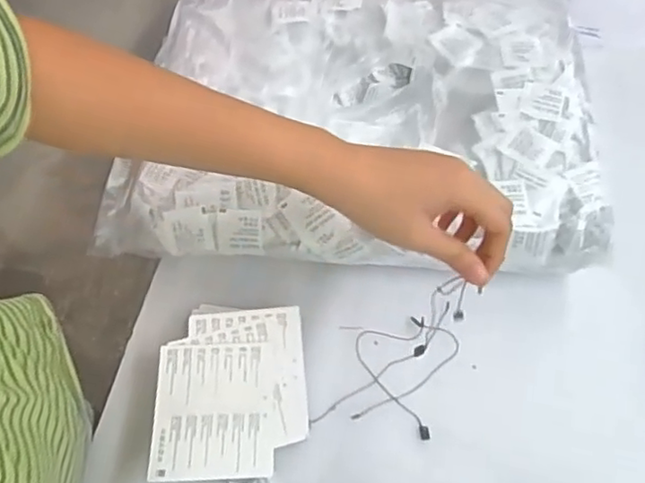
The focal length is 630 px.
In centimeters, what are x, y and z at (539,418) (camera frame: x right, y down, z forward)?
(18.1, 14.6, 54.8)

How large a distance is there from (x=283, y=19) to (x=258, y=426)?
0.399 m

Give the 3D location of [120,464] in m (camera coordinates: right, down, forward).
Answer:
(-0.161, 0.176, 0.528)

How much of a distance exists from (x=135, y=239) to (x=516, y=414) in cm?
36.5

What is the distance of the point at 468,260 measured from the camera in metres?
0.407

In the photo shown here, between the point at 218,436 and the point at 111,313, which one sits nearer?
the point at 218,436

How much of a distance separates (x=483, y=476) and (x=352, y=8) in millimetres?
458

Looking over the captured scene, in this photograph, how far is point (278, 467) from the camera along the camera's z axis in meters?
0.522

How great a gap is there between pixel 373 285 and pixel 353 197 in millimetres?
220

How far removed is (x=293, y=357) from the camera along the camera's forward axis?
20.51 inches

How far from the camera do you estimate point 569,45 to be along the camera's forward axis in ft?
2.030

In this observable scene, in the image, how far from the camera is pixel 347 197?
15.18 inches

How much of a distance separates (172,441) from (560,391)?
323 millimetres

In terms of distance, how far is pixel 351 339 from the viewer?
1.885ft

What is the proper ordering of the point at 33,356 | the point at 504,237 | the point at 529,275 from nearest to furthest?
the point at 504,237
the point at 33,356
the point at 529,275

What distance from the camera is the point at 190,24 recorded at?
647mm

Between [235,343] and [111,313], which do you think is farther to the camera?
[111,313]

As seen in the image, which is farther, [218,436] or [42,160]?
[42,160]

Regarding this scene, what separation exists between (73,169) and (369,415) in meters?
1.167

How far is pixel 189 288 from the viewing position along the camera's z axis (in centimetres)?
58.6

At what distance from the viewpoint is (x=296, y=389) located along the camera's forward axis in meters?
0.511

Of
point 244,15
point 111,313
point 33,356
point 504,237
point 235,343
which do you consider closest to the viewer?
point 504,237

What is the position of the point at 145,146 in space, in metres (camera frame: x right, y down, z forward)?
(-0.110, -0.060, 0.389)
